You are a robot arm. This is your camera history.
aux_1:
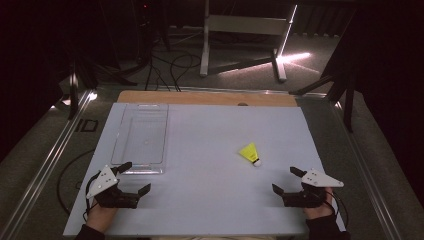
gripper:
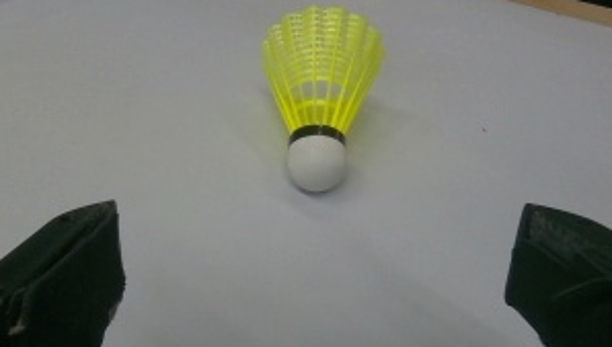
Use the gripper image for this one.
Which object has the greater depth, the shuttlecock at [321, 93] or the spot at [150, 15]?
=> The spot at [150, 15]
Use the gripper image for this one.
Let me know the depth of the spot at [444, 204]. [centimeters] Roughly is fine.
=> 21 cm
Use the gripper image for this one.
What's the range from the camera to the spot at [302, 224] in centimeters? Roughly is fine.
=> 20 cm
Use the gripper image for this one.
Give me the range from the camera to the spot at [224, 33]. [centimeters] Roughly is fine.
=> 32 cm
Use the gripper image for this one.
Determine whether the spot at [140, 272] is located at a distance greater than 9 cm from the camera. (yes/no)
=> Yes
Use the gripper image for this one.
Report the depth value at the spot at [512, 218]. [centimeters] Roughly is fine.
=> 21 cm
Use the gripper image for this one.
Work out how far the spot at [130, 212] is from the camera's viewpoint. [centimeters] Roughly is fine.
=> 20 cm
